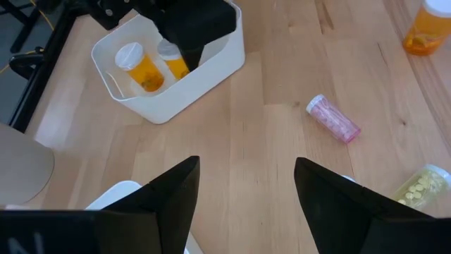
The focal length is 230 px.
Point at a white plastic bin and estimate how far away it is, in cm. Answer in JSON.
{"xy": [157, 105], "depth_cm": 30.3}
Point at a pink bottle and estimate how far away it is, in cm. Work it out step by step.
Position in the image: (321, 109)
Edge pixels: (311, 100), (353, 138)
Size in the image = sqrt((353 - 311)**2 + (138 - 100)**2) = 57 px
Real size ~ 6.3 cm
Depth = focal length * real size / size in the image = 230 * 6.3 / 57 = 25.4 cm
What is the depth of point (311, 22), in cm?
36.2
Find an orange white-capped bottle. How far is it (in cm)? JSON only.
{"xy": [430, 31], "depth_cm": 26.3}
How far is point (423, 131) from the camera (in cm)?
25.2
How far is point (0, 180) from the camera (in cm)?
29.1
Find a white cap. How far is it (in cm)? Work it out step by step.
Position in the image: (129, 57)
Edge pixels: (119, 67), (140, 45)
Size in the image = sqrt((140 - 119)**2 + (67 - 45)**2) = 30 px
Real size ~ 4.3 cm
Depth = focal length * real size / size in the image = 230 * 4.3 / 30 = 33.0 cm
